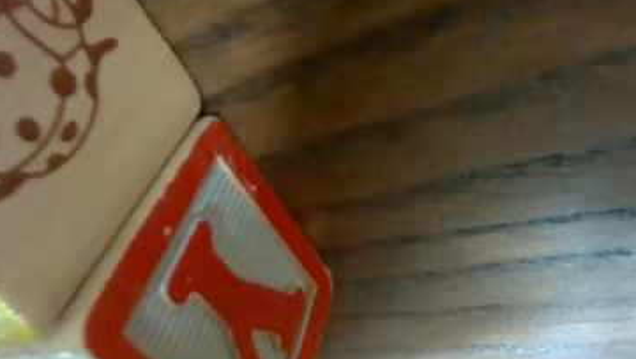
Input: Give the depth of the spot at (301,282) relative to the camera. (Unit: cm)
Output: 7.1 cm.
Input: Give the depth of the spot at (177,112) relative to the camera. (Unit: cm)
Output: 6.0 cm.
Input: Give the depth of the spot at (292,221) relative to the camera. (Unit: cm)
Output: 7.1 cm.
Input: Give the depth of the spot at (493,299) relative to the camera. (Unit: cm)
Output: 7.2 cm.
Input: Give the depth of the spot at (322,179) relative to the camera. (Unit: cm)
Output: 6.7 cm.
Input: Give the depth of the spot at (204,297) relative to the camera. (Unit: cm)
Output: 5.6 cm.
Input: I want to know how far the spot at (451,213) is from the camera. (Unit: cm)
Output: 6.5 cm.
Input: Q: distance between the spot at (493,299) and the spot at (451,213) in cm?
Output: 1.5 cm.
